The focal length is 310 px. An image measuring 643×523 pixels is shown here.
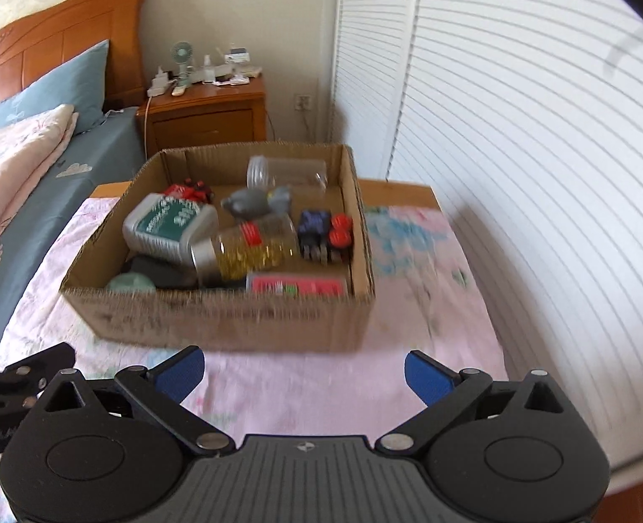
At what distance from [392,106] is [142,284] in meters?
0.711

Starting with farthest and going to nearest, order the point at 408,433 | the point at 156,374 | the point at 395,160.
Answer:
1. the point at 395,160
2. the point at 156,374
3. the point at 408,433

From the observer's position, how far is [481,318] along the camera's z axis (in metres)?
0.286

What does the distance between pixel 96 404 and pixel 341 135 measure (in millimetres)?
1384

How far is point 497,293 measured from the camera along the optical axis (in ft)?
1.448

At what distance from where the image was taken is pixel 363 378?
9.49 inches

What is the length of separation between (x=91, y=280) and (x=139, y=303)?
3.47 inches

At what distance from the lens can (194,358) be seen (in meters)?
0.115

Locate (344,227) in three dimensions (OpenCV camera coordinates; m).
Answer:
(0.022, -0.033, 0.296)

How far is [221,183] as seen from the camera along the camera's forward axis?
0.400 metres

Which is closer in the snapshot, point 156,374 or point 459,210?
point 156,374

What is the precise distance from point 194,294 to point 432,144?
0.558 meters

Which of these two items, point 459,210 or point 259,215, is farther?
point 459,210

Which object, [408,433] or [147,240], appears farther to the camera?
[147,240]

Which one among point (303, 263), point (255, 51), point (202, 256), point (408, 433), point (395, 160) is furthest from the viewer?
point (255, 51)

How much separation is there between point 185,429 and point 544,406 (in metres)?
0.096

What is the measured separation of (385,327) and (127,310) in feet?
0.721

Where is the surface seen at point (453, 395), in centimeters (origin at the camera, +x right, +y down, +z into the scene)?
(3.6, 3.5, 7.3)

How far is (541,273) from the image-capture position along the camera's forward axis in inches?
13.56

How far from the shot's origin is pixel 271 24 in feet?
3.535

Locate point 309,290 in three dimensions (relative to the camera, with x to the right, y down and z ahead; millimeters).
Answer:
(-10, 25, 262)

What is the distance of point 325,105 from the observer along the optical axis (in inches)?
55.75

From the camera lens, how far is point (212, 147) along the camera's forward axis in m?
0.365
